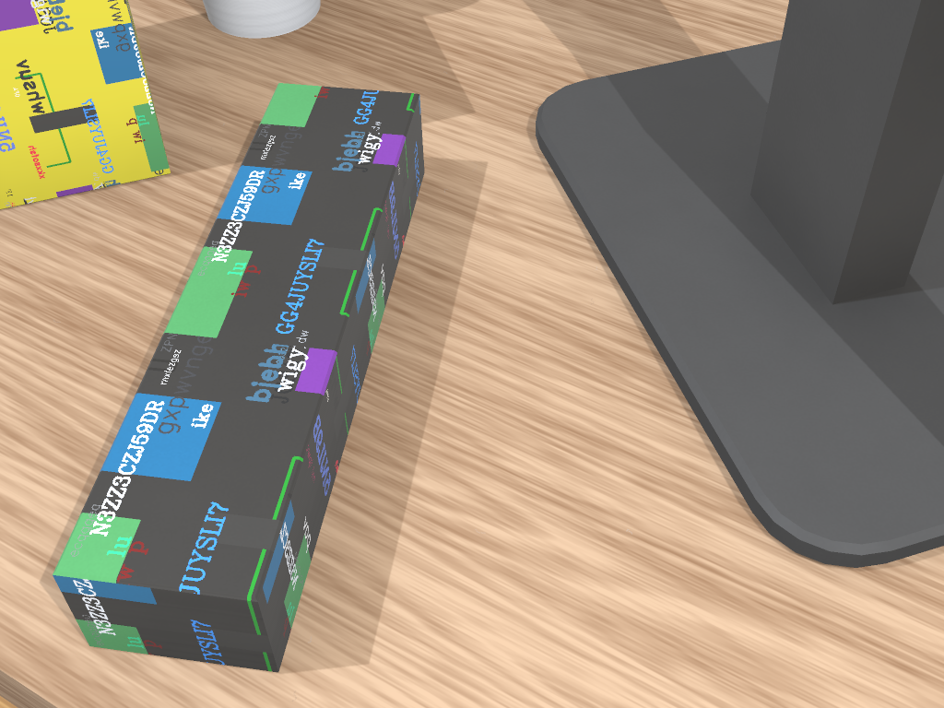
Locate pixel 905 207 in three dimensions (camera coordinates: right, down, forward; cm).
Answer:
(12.5, -4.2, 33.9)

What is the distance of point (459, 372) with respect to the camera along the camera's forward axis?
35.9 centimetres

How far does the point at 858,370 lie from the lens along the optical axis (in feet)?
1.127

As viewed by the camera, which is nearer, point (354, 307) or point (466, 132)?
point (354, 307)

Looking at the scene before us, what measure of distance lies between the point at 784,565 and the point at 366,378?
5.24 inches

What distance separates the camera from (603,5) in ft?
1.631

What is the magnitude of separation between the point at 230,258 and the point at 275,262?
14 millimetres

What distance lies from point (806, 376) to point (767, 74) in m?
0.152

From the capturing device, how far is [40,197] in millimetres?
416

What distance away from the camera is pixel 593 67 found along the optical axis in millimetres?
467

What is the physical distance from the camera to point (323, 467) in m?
0.316

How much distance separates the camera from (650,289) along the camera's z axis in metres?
0.368

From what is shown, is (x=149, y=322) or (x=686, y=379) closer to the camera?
(x=686, y=379)

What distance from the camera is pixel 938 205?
39.2cm

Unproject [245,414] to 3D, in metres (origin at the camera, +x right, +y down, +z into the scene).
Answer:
(-0.058, 0.016, 0.304)

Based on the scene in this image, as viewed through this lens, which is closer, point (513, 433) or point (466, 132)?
point (513, 433)

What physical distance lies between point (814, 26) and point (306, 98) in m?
0.165
